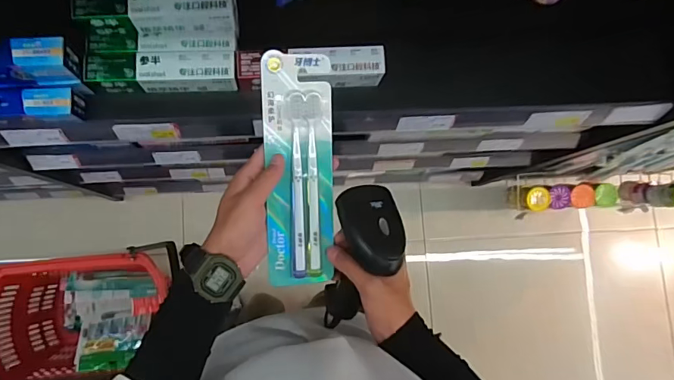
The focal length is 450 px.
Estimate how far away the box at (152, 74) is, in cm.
69.7
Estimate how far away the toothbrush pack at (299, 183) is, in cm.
45.5
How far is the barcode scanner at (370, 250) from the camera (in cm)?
50.3
